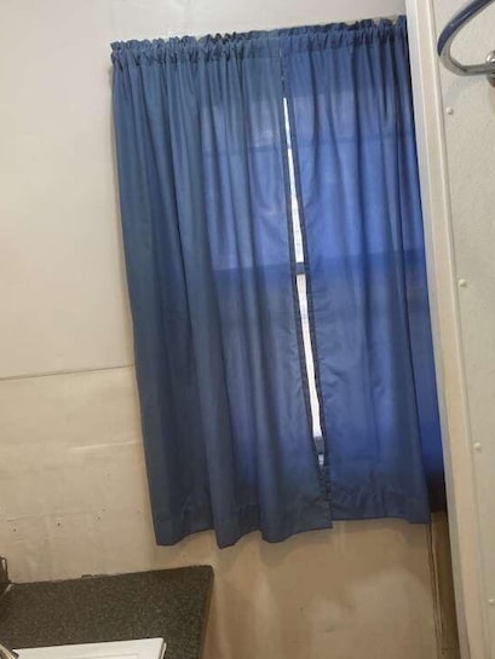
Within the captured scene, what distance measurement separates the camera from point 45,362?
192 cm

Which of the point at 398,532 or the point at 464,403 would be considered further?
the point at 398,532

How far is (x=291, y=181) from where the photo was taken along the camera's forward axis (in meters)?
1.82

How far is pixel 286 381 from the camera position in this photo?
1852 millimetres

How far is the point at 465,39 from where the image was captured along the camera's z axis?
1.49m

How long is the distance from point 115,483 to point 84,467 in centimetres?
9

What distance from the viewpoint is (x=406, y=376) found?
180 centimetres

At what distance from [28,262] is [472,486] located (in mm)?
1216

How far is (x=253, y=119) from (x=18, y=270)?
2.34ft

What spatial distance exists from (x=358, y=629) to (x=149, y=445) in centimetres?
77

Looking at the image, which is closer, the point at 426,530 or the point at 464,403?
the point at 464,403

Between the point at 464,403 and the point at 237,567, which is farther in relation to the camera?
the point at 237,567

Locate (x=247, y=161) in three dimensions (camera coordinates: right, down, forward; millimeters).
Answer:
(1, -415, 1799)

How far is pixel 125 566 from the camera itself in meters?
1.97

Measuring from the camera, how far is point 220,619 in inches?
77.9

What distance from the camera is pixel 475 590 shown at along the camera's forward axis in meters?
1.59

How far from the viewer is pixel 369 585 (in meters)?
1.96

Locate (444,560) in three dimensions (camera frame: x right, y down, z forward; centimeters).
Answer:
(52, 61, 191)

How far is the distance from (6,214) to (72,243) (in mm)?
180

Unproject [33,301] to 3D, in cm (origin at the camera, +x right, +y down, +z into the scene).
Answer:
(-56, -7, 191)

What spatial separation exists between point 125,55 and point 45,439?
1003 mm
